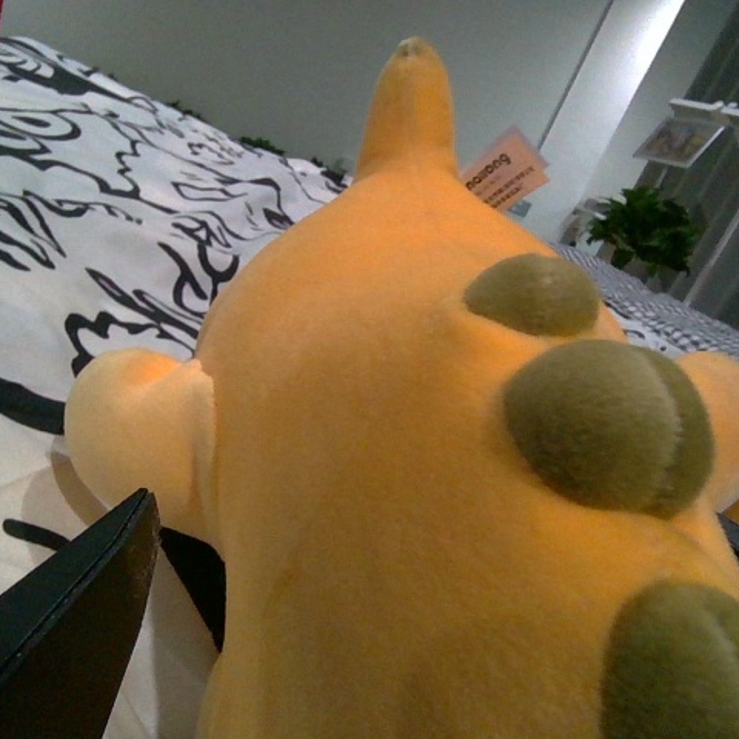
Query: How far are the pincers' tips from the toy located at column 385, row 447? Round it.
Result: Around 0.03 metres, I'd say.
